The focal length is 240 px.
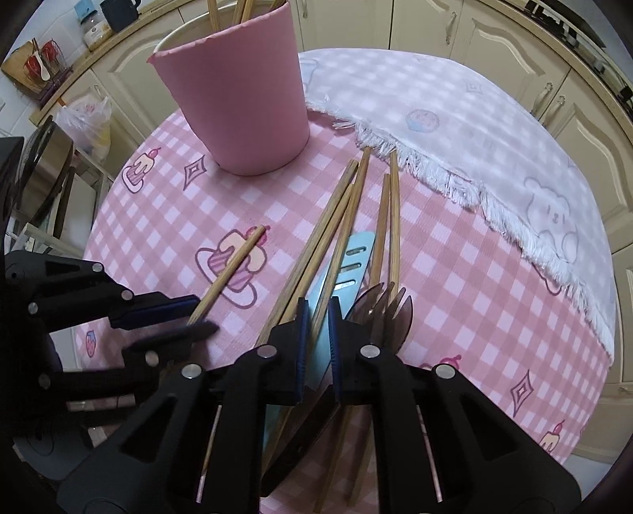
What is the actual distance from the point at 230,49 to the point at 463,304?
184 millimetres

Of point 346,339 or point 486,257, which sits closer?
point 346,339

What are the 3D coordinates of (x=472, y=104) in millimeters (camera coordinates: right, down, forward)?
(154, -139, 179)

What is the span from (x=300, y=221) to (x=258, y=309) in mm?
60

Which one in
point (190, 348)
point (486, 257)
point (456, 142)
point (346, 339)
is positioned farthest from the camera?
point (456, 142)

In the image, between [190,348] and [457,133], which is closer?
[190,348]

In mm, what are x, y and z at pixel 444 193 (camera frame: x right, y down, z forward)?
(86, -34, 150)

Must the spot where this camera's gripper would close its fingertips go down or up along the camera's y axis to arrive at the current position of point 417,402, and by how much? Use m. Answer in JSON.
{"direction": "down", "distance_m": 0.018}

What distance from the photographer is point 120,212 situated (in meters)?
0.174

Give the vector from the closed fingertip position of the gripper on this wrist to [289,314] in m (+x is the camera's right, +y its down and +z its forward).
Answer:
(-0.017, 0.003, 0.002)

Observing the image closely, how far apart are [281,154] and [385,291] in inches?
4.41

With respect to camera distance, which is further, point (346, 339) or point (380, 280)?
point (380, 280)

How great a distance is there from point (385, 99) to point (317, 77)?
74mm

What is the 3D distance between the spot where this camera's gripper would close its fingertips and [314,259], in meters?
0.030

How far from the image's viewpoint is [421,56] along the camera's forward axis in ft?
0.693

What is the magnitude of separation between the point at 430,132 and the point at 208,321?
0.698ft

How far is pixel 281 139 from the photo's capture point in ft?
0.485

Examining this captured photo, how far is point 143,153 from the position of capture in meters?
0.196

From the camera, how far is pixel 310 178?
0.164 meters

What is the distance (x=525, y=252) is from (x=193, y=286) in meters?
0.233

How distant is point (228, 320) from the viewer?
0.136m

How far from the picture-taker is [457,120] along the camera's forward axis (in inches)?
6.75

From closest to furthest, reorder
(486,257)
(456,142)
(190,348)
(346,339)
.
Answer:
(346,339)
(190,348)
(486,257)
(456,142)

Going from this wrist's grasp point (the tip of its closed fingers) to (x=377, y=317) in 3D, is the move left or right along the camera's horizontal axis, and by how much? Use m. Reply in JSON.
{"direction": "right", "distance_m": 0.031}

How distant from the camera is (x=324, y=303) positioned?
0.131 metres

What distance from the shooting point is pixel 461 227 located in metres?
0.143

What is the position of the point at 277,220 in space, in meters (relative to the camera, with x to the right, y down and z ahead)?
(-0.026, -0.015, 0.156)
